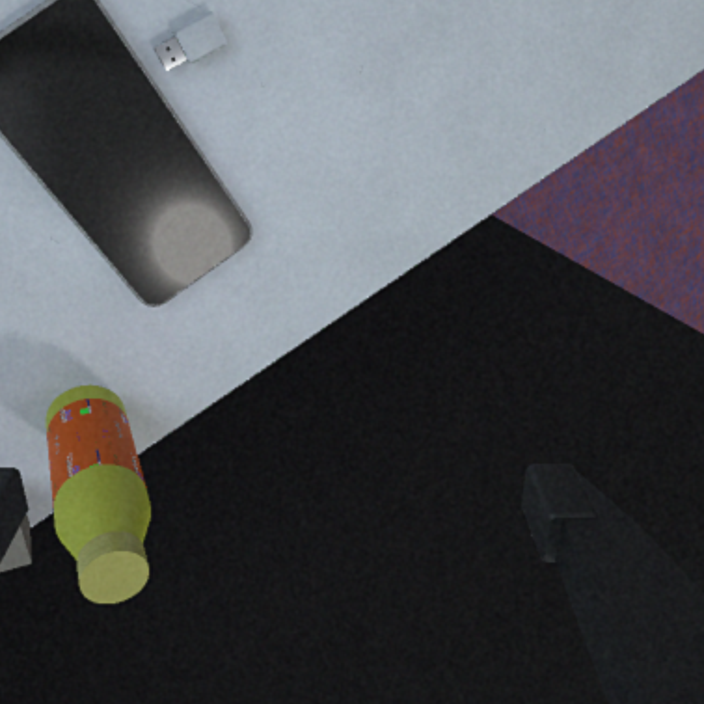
In the end effector frame, what up/down move lines me up with the bottle located at (97, 492)? Answer in inches. -> down: 5.4 in
Does the hand have to go higher or lower in its camera image to point at the USB stick located at (190, 41)? -> up
Camera frame question: should the TCP go up or down to point at point (73, 537)? -> down
How far are the fingers' ends from the phone located at (105, 144)? Answer in inches. -> 10.9 in
